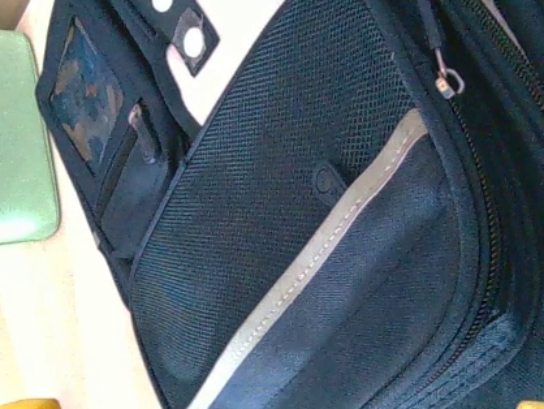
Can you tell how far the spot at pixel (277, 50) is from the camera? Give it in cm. 19.0 cm
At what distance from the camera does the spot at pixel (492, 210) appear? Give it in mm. 139 mm
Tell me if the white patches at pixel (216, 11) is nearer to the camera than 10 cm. no
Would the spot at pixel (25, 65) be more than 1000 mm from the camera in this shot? no
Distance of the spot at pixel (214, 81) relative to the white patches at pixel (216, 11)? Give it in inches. 1.3 in
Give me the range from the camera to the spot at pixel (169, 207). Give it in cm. 27.4 cm
